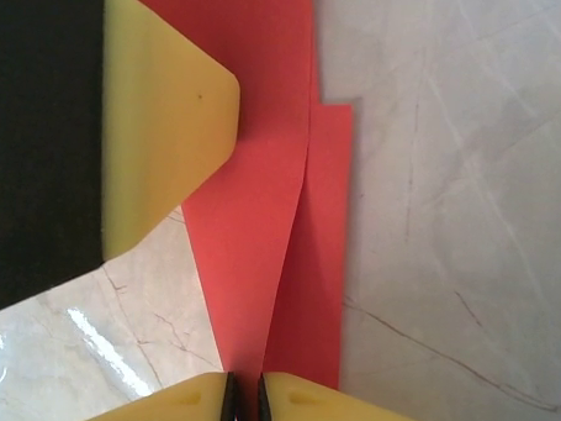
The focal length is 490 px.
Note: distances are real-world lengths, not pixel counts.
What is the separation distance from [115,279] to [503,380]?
8.8 centimetres

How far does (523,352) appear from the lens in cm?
7.9

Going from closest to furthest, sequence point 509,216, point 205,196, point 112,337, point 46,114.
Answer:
point 46,114
point 509,216
point 205,196
point 112,337

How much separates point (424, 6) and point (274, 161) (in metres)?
0.037

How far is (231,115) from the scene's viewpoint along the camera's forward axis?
89 millimetres

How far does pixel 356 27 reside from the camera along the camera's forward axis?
8.6 cm

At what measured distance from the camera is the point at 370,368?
0.298 feet

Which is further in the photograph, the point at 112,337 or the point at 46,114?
the point at 112,337

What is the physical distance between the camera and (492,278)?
0.263 feet

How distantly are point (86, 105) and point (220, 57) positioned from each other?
0.046m

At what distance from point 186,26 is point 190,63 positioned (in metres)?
0.035

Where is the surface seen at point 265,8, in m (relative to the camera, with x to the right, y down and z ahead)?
(-0.003, -0.039, 0.093)

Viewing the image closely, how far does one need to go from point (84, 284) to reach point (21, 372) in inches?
1.77

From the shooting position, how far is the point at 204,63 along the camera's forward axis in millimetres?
75

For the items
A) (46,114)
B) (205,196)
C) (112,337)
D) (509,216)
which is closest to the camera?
(46,114)

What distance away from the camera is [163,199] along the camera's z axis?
0.234ft

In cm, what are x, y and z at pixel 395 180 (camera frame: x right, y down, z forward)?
(2.0, -0.5, 8.6)

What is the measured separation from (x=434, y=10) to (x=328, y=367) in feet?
0.215

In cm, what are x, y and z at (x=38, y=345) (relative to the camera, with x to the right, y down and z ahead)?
(-7.2, 4.0, 13.8)

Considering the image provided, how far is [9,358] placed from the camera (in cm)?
14.5

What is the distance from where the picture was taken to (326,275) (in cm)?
9.2

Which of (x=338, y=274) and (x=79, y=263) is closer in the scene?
(x=79, y=263)

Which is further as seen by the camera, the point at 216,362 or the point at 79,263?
the point at 216,362
